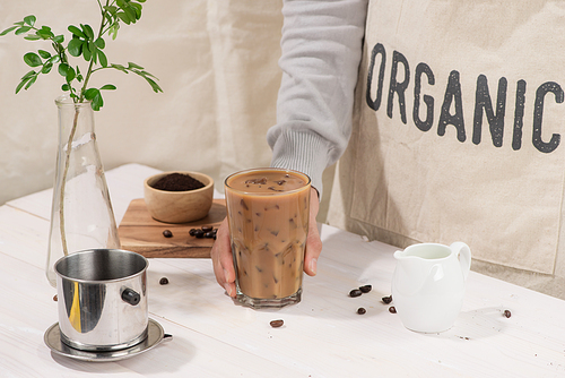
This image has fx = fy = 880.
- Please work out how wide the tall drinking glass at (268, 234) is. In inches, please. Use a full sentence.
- Side to side, the width of the tall drinking glass at (268, 234) is about 3.1 in.
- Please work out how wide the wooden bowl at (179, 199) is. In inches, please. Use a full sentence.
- Side to side, the width of the wooden bowl at (179, 199) is about 3.4 in.
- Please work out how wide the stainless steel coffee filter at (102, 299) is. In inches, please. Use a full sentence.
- Side to side, the width of the stainless steel coffee filter at (102, 299) is about 3.2 in.
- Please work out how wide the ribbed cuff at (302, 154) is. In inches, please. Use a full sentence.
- Side to side, the width of the ribbed cuff at (302, 154) is about 2.8 in.
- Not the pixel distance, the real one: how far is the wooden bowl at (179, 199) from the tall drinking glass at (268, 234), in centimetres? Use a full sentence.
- Taking depth into account, the wooden bowl at (179, 199) and the tall drinking glass at (268, 234) are 26.1 cm apart.
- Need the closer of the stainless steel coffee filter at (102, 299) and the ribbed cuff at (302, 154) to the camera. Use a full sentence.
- Of the stainless steel coffee filter at (102, 299) and the ribbed cuff at (302, 154), the camera is closer to the stainless steel coffee filter.
